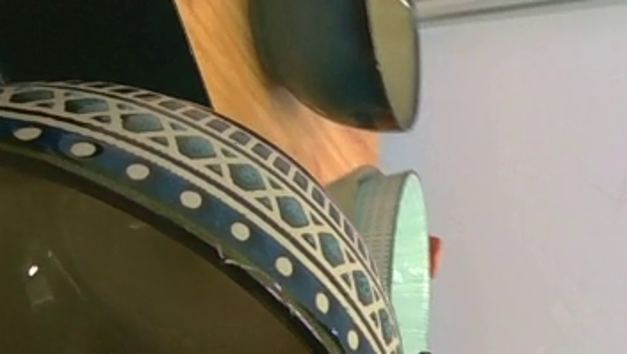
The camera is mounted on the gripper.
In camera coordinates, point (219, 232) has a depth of 0.10 m.
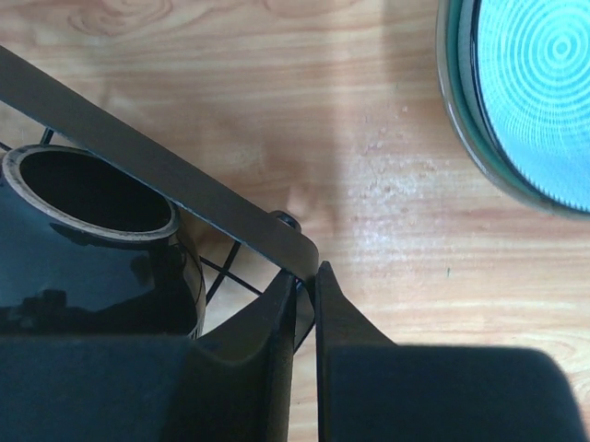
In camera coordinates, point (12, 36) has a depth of 0.18 m.
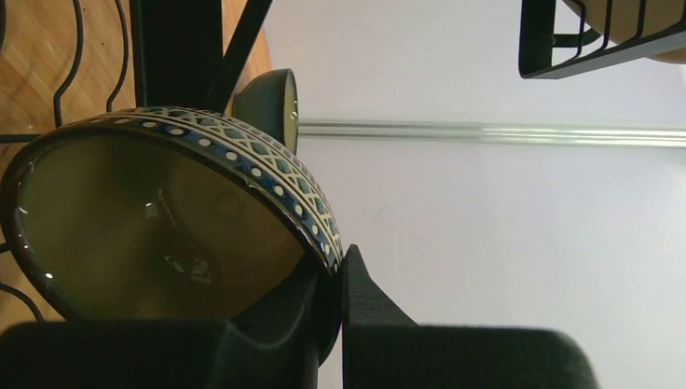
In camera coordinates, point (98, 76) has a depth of 0.22 m.
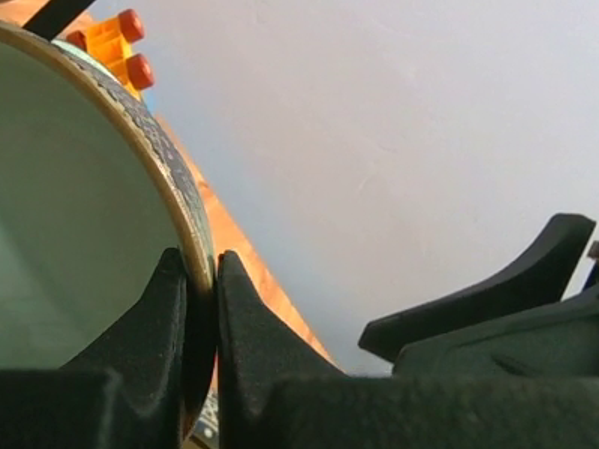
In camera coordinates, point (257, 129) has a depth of 0.66 m.
